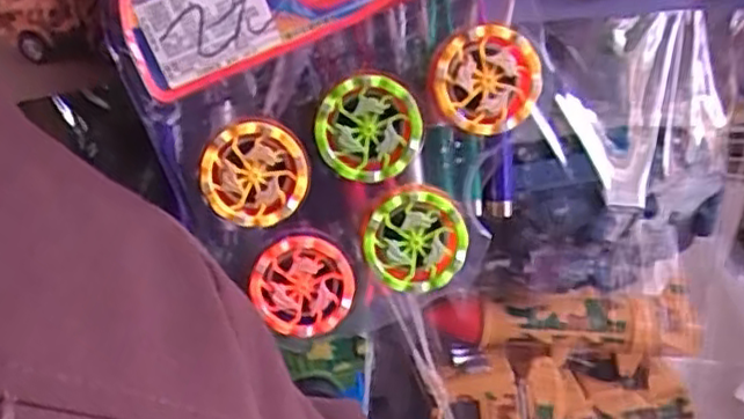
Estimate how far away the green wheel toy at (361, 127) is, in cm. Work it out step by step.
Edges: (367, 72), (367, 183)
Actual size ≈ 4.4 cm
Apparent size = 183 - 72 = 111 px
Focal length ≈ 770 px
Depth = focal length * actual size / apparent size = 770 * 4.4 / 111 = 30.5 cm
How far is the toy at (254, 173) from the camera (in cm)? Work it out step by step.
Edges: (198, 173), (310, 173)
Actual size ≈ 4.4 cm
Apparent size = 310 - 198 = 112 px
Depth = focal length * actual size / apparent size = 770 * 4.4 / 112 = 30.3 cm
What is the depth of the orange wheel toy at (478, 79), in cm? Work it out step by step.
Edges: (428, 79), (542, 79)
Actual size ≈ 4.4 cm
Apparent size = 542 - 428 = 114 px
Depth = focal length * actual size / apparent size = 770 * 4.4 / 114 = 29.7 cm
